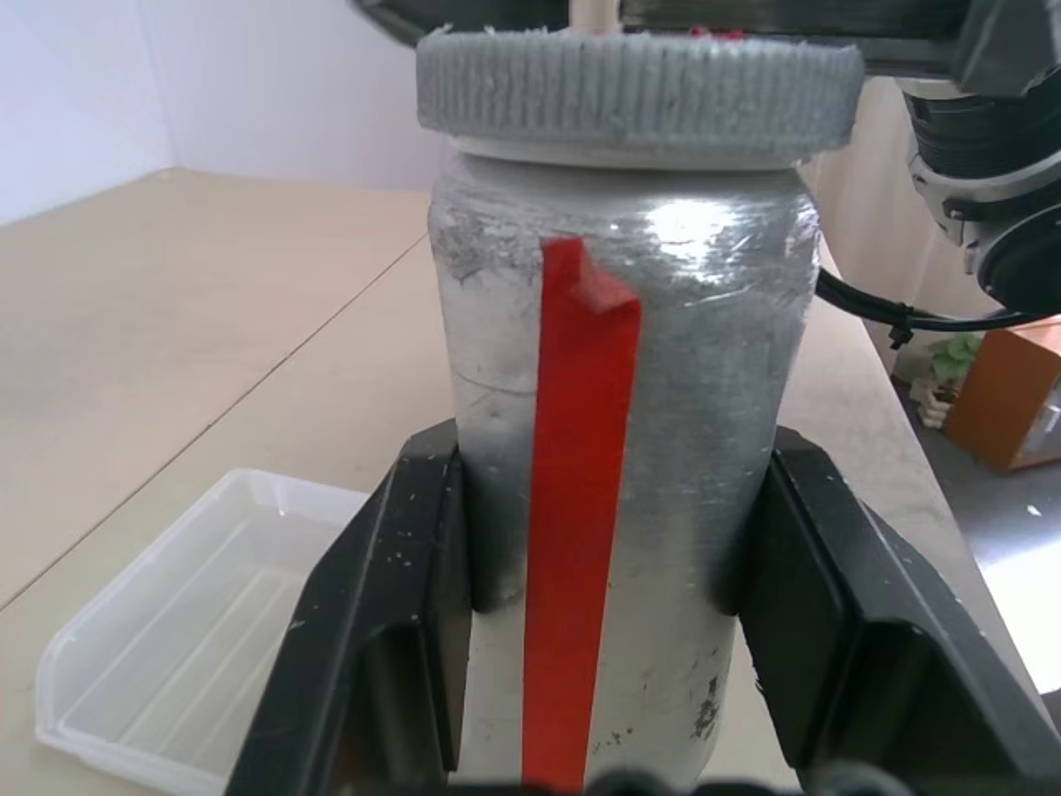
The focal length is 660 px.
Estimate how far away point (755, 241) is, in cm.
6.2
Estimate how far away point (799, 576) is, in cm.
6.9
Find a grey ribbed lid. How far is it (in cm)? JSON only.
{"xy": [632, 92], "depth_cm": 5.6}
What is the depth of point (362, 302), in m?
0.494
